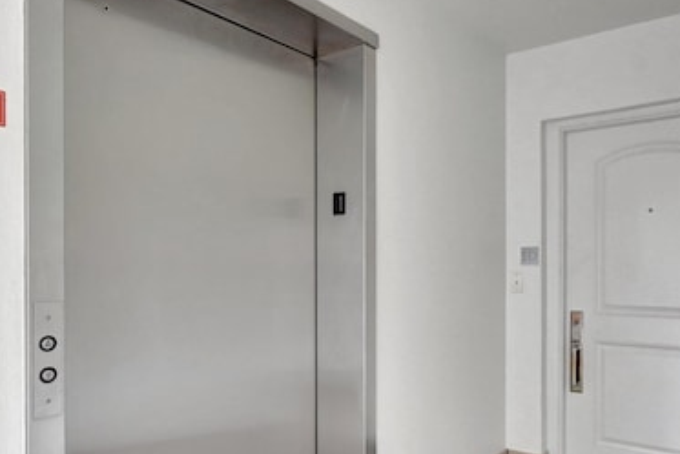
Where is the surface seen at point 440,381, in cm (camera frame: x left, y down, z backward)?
(-46, 70, -239)

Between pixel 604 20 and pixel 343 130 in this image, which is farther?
pixel 604 20

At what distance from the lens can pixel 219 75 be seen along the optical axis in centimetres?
188

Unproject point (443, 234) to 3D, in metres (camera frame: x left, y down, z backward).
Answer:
(-0.48, 0.04, -2.47)

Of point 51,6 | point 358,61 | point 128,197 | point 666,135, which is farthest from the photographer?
point 666,135

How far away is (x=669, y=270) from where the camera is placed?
8.15 ft

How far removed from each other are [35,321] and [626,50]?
269 centimetres

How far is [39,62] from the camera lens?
1296 millimetres

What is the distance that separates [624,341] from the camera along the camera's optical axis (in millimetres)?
2599

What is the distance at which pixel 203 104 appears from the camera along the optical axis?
6.01 ft

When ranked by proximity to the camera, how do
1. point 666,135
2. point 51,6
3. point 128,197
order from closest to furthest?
point 51,6 → point 128,197 → point 666,135

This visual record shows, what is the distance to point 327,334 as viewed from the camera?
6.84 feet

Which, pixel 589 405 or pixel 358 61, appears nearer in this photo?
pixel 358 61

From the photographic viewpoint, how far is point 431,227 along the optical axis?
2399 mm

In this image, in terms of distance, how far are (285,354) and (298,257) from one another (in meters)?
0.36

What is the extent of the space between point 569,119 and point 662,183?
1.90 feet

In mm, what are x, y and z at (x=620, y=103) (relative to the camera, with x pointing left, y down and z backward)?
(-1398, -616, -2614)

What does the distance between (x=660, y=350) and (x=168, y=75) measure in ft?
8.04

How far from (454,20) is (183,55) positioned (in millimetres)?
1357

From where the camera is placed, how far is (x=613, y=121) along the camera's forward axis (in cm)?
270

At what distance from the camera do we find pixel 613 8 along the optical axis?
96.0 inches

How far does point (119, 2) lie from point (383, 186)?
3.35 feet
